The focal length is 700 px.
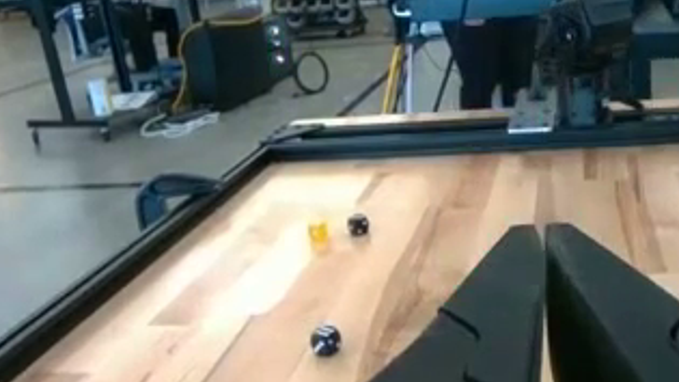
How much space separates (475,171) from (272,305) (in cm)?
28.1

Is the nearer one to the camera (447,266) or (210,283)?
(447,266)

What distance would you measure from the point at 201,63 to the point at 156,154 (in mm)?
667

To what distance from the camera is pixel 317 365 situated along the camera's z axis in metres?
0.447

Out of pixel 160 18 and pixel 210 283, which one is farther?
pixel 160 18

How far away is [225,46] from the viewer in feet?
14.639

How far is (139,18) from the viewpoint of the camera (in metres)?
4.699

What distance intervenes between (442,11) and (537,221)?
21.28 inches

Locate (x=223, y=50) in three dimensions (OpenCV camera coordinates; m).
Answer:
(-0.692, -0.868, 4.455)

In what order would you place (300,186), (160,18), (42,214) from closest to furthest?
(300,186)
(42,214)
(160,18)

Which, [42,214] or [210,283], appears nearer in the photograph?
[210,283]

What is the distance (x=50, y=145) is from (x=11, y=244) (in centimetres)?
155.6

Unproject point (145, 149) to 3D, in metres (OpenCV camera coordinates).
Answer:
(-1.071, -0.245, 4.260)

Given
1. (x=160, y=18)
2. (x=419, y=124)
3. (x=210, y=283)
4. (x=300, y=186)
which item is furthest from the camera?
(x=160, y=18)

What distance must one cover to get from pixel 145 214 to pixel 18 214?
3129 millimetres

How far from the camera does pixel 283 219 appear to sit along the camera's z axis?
68.1cm

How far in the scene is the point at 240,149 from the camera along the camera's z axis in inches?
157.34

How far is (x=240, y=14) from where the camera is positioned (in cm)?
472.0

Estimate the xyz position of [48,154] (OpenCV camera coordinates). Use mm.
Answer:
(-1678, -233, 4527)

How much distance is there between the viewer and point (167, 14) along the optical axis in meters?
4.798

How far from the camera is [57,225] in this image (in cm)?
339.9

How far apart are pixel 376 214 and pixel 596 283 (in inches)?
22.65

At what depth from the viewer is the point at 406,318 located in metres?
0.477
